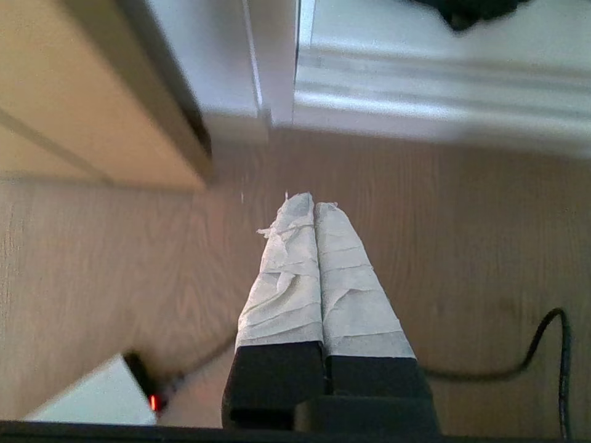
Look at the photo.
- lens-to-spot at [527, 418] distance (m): 0.614
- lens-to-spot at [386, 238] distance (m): 0.655
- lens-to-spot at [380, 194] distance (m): 0.667
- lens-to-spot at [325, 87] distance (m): 0.620
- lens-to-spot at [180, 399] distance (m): 0.607
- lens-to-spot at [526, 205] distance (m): 0.673
